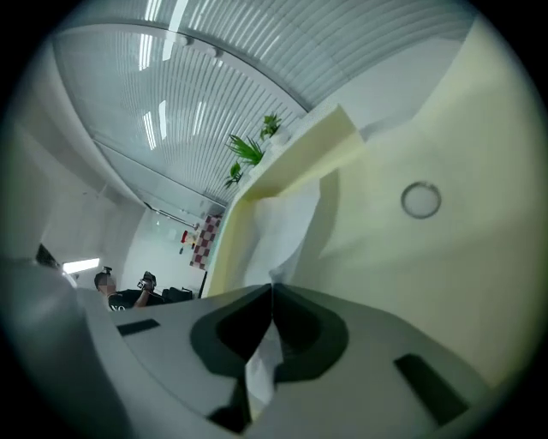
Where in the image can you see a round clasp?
[421,198]

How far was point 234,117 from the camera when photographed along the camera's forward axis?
0.413 meters

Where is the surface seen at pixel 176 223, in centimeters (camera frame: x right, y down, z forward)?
(-266.3, 14.0, 304.1)

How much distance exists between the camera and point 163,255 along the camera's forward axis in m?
2.738

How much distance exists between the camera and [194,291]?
2.973 meters

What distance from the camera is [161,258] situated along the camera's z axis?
105.92 inches

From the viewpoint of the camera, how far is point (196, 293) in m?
2.980

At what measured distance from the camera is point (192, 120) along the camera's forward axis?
0.432 m

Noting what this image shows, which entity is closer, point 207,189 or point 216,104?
point 216,104

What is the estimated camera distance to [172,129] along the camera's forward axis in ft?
1.565

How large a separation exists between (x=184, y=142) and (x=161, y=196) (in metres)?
1.426

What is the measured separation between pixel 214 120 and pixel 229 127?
6.9 cm

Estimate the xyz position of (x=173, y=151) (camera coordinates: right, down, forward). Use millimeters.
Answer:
(-634, -419, 636)

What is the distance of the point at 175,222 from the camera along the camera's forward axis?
9.932 feet

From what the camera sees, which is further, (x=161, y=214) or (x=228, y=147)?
(x=161, y=214)

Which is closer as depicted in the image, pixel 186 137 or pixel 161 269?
pixel 186 137

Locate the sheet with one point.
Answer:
(282,232)

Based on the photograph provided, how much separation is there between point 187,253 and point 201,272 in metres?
0.642

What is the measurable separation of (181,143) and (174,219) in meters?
3.336
